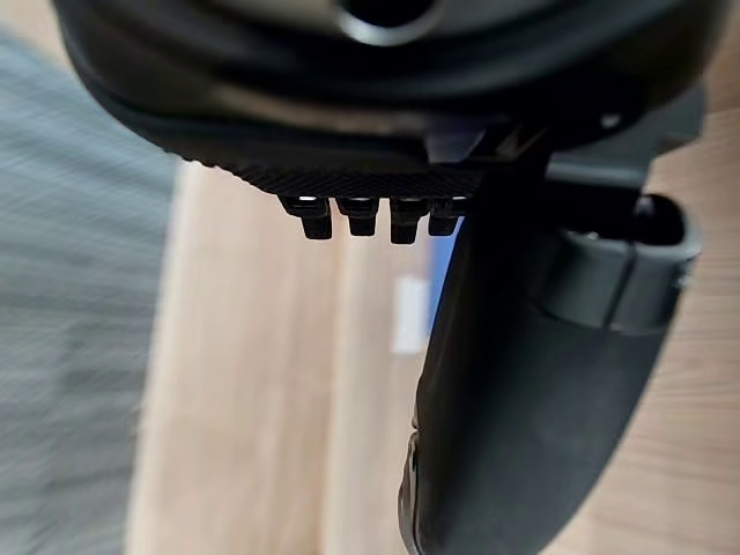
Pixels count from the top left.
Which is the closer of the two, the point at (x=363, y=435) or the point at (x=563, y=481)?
The point at (x=563, y=481)
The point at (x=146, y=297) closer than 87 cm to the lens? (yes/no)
Yes
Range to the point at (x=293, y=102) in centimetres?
4.3 cm
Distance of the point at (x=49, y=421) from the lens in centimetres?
47.8 cm
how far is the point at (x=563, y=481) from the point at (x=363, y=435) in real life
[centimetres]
26.2 cm
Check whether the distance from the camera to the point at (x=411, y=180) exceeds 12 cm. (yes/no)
No
